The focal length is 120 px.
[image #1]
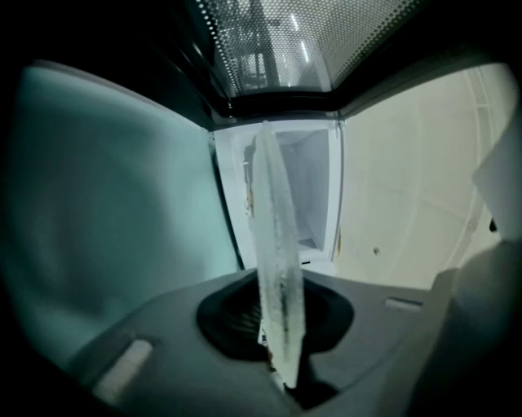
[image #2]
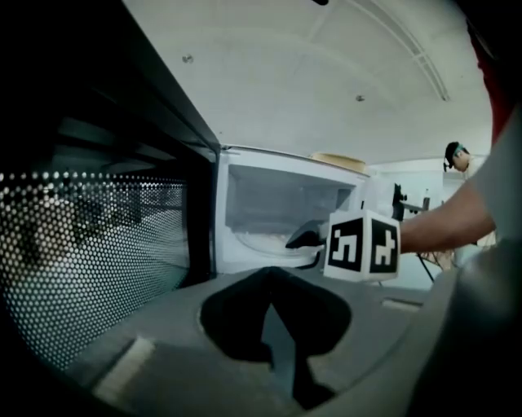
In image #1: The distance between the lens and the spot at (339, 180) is 22.7 centimeters.
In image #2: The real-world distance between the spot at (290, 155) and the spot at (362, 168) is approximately 24.9 centimeters.
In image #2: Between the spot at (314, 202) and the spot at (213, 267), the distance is 36.1 centimeters.
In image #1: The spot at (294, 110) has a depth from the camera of 15.9 centimeters.
